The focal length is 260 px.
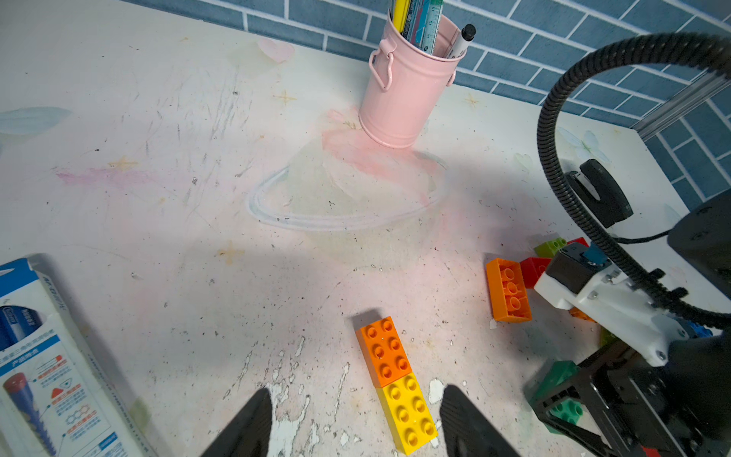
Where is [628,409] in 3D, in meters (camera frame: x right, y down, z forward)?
(0.185, 0.105, 0.173)

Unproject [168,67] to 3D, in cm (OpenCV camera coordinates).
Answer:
(-23.7, -20.8, 32.1)

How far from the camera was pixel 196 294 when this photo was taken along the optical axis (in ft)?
0.74

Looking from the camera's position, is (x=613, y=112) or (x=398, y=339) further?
(x=613, y=112)

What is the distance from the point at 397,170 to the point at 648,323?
0.865ft

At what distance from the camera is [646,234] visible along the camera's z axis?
0.43 m

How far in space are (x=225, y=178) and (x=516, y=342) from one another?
0.36 m

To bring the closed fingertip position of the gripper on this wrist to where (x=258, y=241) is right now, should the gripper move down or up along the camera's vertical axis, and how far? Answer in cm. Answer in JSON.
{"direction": "up", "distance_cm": 5.3}

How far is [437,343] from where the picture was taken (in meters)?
0.26

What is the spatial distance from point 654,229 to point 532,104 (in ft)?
0.97

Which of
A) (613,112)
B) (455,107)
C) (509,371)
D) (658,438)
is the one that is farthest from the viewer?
(613,112)

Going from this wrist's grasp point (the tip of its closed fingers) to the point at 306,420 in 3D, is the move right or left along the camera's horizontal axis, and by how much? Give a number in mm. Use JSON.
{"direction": "left", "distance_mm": 41}

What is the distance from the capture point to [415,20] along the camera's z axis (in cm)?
25.6

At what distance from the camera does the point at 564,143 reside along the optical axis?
48.1cm

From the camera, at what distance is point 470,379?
0.26 meters

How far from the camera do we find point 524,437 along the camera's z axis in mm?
246

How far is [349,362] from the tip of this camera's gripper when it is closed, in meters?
0.15

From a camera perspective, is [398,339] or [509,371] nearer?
[398,339]

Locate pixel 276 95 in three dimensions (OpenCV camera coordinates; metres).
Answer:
(-0.109, -0.188, 0.346)

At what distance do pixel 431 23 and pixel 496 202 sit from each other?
0.742ft

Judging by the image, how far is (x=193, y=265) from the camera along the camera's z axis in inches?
9.25

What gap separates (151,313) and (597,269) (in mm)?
358

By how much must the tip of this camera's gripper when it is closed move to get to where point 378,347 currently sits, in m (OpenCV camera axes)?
(0.019, 0.035, 0.130)

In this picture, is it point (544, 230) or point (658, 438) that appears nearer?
point (658, 438)

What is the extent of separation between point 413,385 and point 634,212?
52.4 cm

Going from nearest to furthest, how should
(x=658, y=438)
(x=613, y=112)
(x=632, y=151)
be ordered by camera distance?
(x=658, y=438), (x=632, y=151), (x=613, y=112)

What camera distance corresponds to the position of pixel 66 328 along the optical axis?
18.1 centimetres
